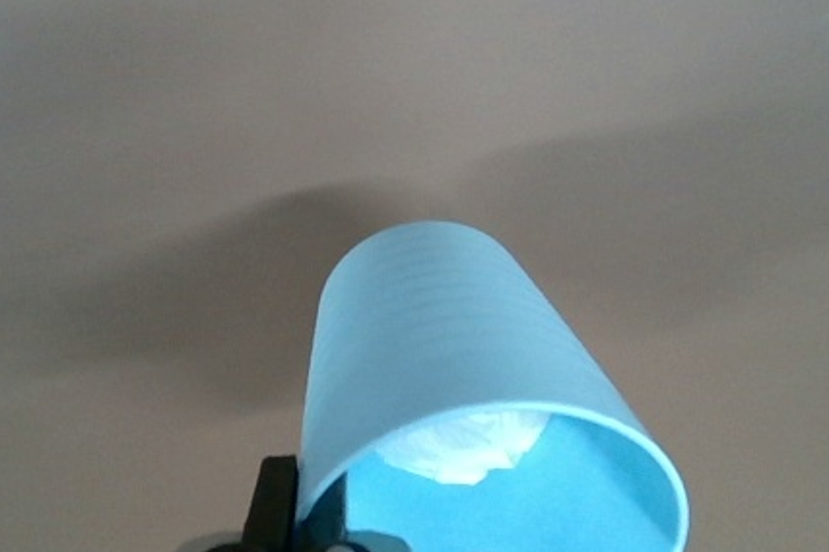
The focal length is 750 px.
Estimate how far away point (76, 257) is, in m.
0.26
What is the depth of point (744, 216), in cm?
26.7
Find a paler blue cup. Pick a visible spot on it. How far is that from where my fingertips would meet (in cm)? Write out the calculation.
Where the fingertips would meet: at (304, 492), depth ≈ 16.4 cm
Paler blue cup: at (437, 331), depth ≈ 14.3 cm
Forward = object depth - fingertip depth = 14.3 - 16.4 = -2.1 cm
Right of the fingertips ≈ 2.7 cm
Down from the fingertips ≈ -3.8 cm
Straight-line distance = √(forward² + right² + down²) = √((-2.1)² + 2.7² + (-3.8)²) = 5.1 cm
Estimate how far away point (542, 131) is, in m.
0.25
